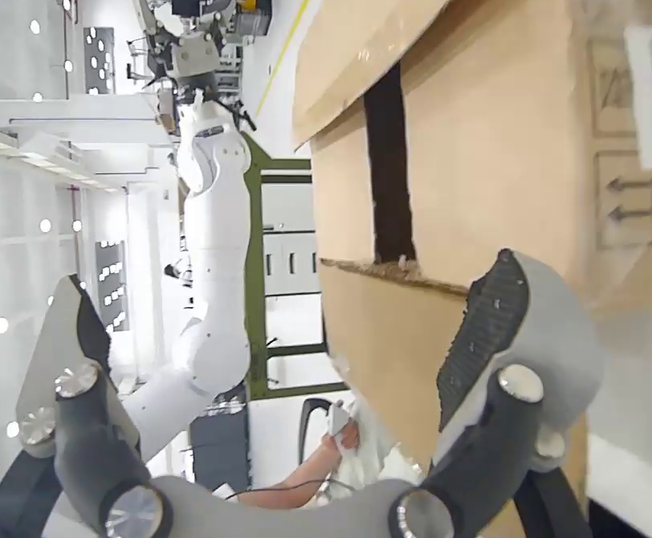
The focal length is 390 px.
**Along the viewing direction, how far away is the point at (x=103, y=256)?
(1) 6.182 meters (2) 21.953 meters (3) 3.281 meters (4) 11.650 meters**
(1) 6.182 meters

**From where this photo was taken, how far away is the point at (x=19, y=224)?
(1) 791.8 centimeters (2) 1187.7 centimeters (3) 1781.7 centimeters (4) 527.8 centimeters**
(4) 527.8 centimeters

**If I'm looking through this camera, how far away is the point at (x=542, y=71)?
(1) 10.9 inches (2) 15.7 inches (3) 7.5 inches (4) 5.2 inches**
(4) 5.2 inches

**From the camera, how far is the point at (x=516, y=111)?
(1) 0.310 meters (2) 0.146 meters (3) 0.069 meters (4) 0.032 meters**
(2) 0.146 meters

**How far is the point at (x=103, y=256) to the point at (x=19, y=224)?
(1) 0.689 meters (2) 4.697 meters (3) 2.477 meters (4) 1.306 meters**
(4) 1.306 meters

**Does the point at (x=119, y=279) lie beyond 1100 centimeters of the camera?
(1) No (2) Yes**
(1) No

